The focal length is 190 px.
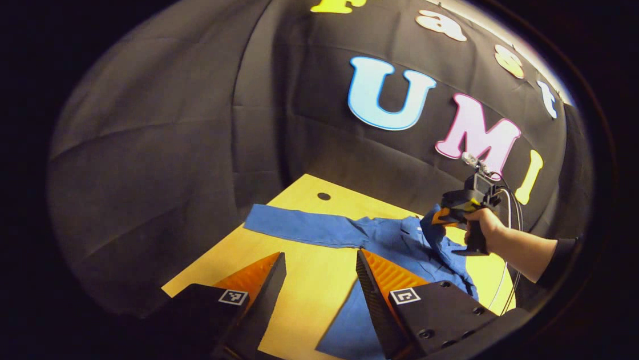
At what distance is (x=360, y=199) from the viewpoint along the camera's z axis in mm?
724

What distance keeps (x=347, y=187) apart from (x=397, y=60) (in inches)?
25.76

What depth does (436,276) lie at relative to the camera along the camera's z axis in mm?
355

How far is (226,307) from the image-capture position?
0.056m

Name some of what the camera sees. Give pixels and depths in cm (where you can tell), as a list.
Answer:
- black cloth wall (153, 150)
- yellow wooden table (307, 276): 33.7 cm
- shirt (393, 239): 50.3 cm

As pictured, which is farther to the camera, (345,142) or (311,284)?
(345,142)

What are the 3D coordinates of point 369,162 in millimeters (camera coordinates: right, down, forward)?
(204, -82, 716)

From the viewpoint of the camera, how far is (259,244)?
40.4 cm

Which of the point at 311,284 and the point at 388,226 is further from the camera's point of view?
the point at 388,226

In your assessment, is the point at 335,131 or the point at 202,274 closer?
the point at 202,274

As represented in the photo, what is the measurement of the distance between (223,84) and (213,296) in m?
0.790

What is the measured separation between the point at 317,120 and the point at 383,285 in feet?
2.405

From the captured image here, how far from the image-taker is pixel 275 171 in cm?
91.9

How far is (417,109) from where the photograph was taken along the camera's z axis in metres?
0.558

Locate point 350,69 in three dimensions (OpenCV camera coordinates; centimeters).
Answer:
(12.1, -49.1, 58.3)

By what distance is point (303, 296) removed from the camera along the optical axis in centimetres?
28.5

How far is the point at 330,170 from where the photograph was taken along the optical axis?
0.801 meters

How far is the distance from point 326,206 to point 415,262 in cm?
36.1
